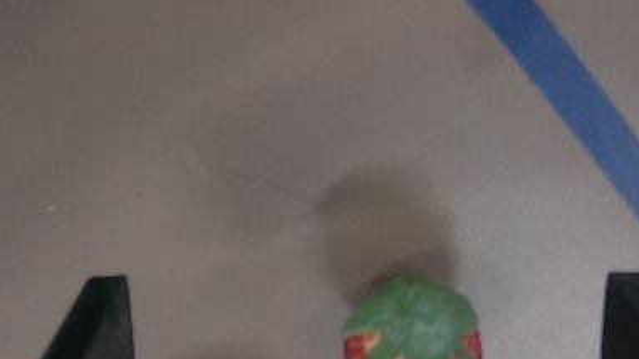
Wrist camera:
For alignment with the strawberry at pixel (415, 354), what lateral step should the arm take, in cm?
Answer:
1.2 to the right
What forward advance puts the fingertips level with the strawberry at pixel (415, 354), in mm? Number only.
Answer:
7
